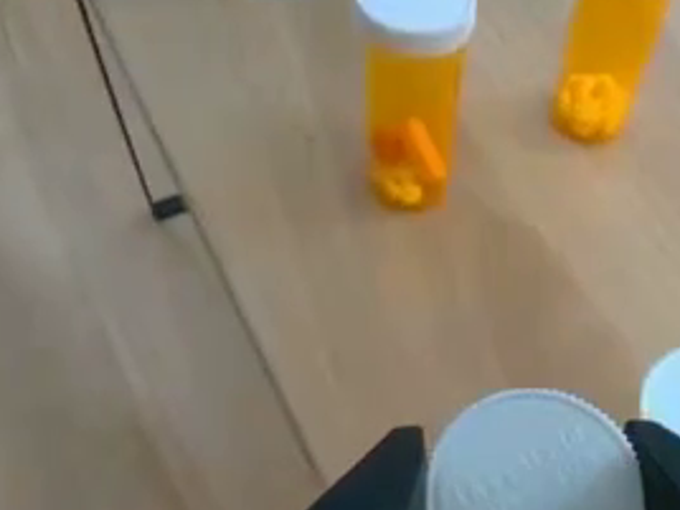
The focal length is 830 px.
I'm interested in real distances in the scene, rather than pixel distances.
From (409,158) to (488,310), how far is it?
44 mm

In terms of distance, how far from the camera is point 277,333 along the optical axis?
20.4 cm

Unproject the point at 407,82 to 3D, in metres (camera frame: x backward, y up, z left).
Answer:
(-0.188, 0.039, -0.016)

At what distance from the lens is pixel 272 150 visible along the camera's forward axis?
0.785ft

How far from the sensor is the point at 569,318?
0.204m

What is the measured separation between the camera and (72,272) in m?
0.399

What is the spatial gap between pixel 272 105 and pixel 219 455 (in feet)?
0.524

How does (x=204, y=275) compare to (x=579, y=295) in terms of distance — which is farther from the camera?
(x=204, y=275)

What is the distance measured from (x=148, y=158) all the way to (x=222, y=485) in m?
0.182

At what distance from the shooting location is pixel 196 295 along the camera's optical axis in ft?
1.276

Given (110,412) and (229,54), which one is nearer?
(229,54)

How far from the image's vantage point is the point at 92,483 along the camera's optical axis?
0.338 metres

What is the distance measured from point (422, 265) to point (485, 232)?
0.021 meters

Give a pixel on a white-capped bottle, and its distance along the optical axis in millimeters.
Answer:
(534, 503), 89 millimeters

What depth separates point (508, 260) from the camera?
0.215 m

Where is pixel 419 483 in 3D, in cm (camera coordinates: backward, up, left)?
(-8.6, -2.4, -0.9)

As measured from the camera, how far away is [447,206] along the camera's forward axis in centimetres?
22.6
